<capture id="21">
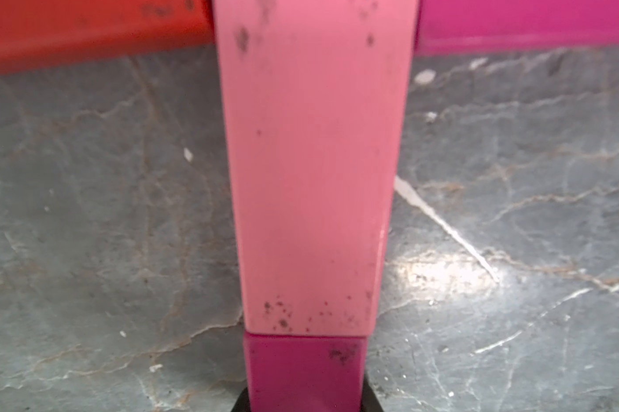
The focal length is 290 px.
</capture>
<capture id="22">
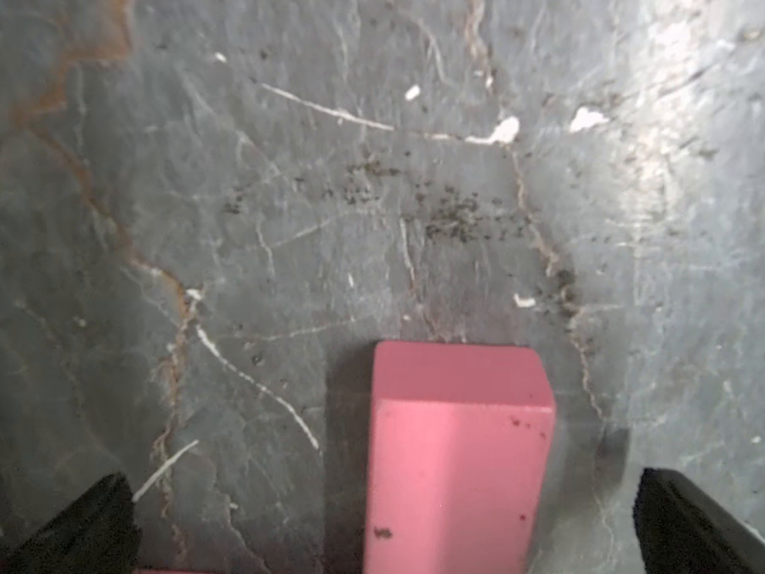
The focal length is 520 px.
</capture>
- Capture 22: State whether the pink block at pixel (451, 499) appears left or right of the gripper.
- It's right for the pink block at pixel (451, 499).
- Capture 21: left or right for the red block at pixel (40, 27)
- That's left.
